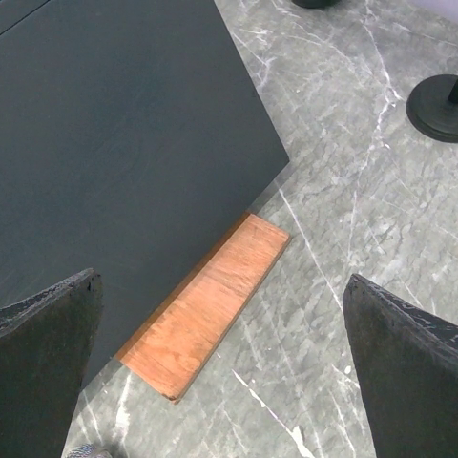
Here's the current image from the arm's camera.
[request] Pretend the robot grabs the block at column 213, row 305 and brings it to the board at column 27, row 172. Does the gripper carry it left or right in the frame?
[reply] Left.
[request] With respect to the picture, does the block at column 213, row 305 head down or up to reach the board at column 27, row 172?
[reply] Up.
